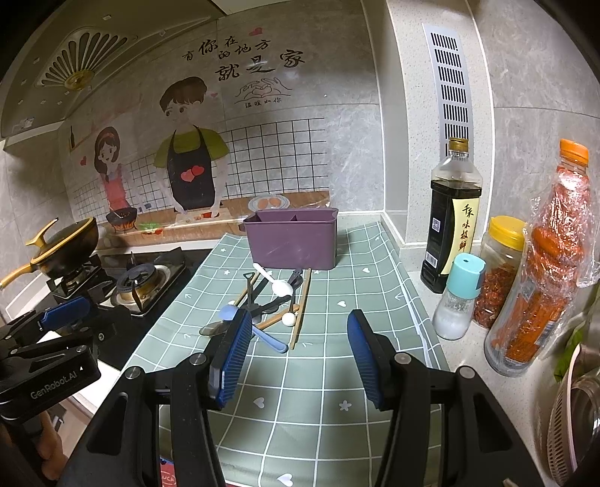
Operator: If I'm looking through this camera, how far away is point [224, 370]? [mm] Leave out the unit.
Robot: 73
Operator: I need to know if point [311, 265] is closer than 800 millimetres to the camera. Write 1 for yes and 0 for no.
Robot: 1
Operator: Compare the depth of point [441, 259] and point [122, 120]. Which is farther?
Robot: point [122, 120]
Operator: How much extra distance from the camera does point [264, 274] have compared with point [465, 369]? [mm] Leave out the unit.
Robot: 401
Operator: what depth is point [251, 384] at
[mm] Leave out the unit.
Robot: 251
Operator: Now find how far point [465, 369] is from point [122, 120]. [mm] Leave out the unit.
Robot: 943
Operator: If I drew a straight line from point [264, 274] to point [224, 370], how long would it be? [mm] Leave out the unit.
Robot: 391
